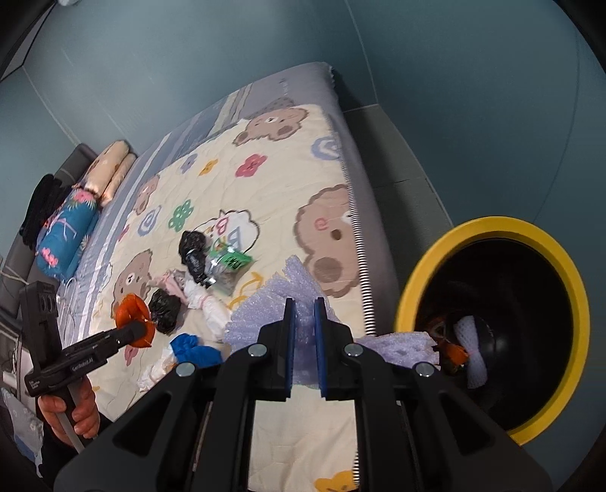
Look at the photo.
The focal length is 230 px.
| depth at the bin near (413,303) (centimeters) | 21 |
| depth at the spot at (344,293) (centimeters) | 28 |
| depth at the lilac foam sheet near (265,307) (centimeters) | 13 |
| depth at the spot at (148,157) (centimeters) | 139 |
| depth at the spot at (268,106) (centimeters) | 71 |
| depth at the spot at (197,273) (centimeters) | 38 |
